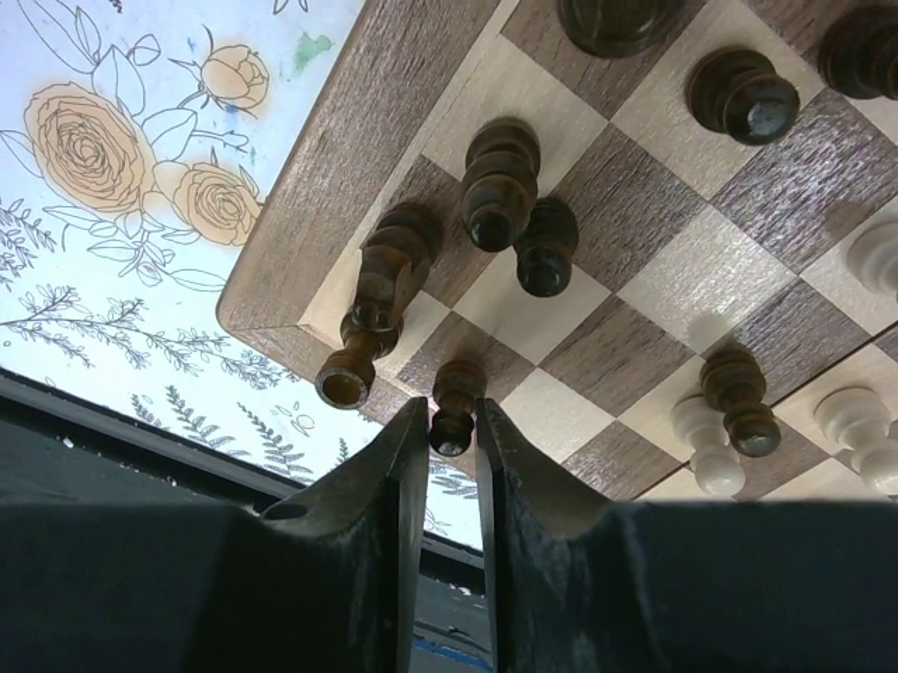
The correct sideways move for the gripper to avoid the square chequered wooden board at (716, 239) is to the left.
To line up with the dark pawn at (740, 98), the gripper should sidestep right.
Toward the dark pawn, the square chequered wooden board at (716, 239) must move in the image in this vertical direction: up.
